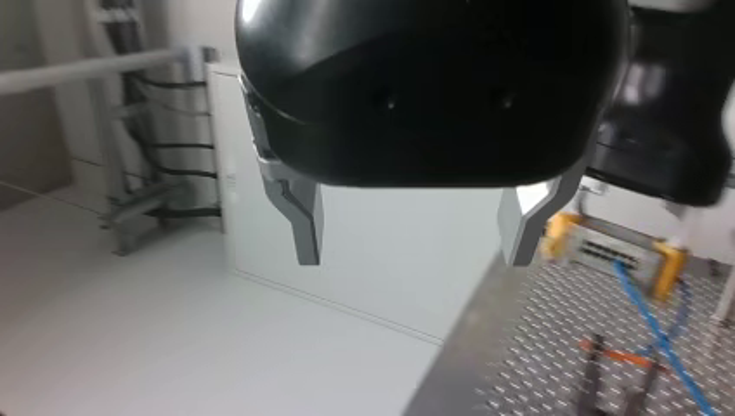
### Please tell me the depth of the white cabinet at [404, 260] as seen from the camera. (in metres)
About 1.505 m.

